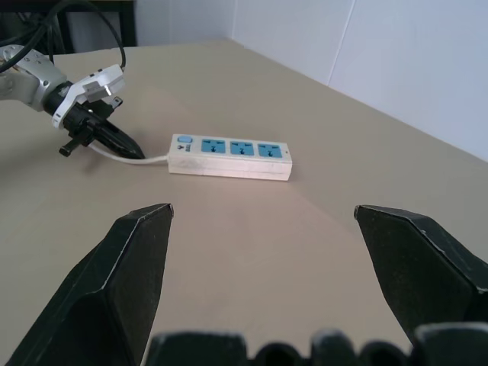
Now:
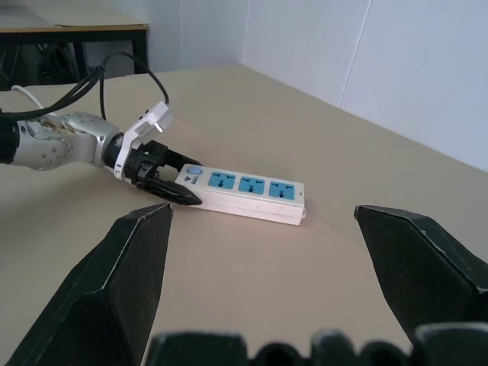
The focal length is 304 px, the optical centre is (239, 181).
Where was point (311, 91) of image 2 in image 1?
[300, 66]
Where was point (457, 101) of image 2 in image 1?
[443, 77]
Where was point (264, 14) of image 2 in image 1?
out of view
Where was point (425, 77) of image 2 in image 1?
[414, 53]
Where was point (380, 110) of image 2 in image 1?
[368, 87]
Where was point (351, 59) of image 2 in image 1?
[341, 33]
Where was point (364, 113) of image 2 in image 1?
[353, 89]
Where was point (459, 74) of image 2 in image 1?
[447, 50]
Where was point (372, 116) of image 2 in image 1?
[360, 92]
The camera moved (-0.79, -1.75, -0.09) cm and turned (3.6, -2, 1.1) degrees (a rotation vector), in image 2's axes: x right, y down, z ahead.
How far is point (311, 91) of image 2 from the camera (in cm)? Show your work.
Match in image 1: (300, 66)
Lens distortion: small
Without the rotation = (300, 66) rotated by (-3.6, 2, -1.1) degrees = (308, 85)
Parallax in y = 85 - 91 = -6 px, too small to triangulate
Estimated depth ≈ 84.9 cm
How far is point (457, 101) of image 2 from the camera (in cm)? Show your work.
Match in image 1: (443, 77)
Lens distortion: small
Without the rotation = (443, 77) rotated by (-3.6, 2, -1.1) degrees = (453, 92)
Parallax in y = 92 - 101 = -9 px, too small to triangulate
Estimated depth ≈ 60.5 cm
